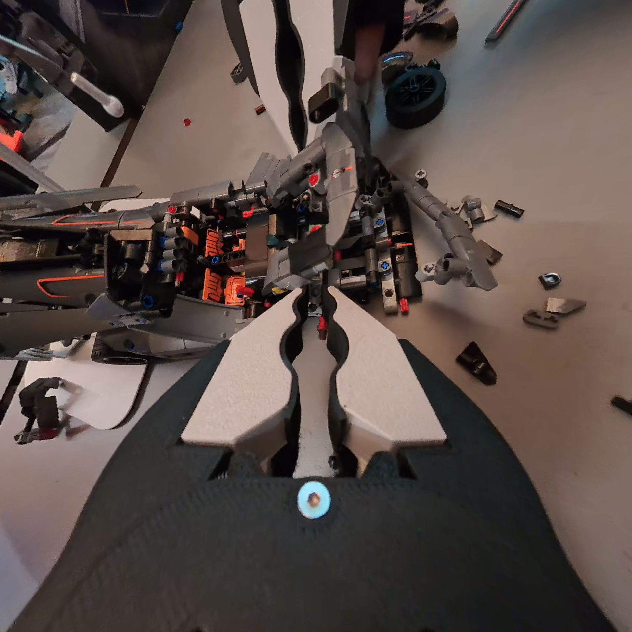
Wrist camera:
(1) What's the difference between how far point (30, 562) is and how far point (329, 305) is from the camera?
Solution: 9.6 cm
(2) Camera-to-point (109, 307) range?
Solution: 12.1 cm
(3) Depth estimate for point (471, 106), please.
Solution: 19.4 cm
(4) Please compute the straight-line distance between point (98, 352) and point (471, 106).
Solution: 33.1 cm
(5) Could you tell me how far apart point (30, 562) and point (329, 305) really are?
Solution: 32.8 cm
(6) How far into the scene is point (544, 157), counting from the camera?
Solution: 16.8 cm
